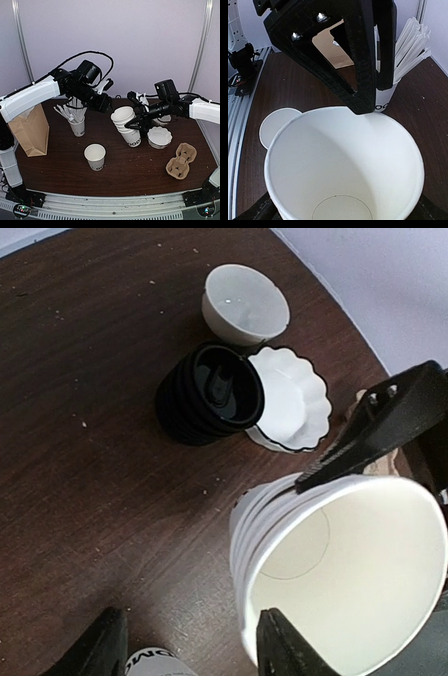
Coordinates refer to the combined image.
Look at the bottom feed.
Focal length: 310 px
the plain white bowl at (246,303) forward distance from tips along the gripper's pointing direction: 15.3 inches
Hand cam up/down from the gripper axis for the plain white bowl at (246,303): up
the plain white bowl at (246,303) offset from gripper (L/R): right: 2.9 inches
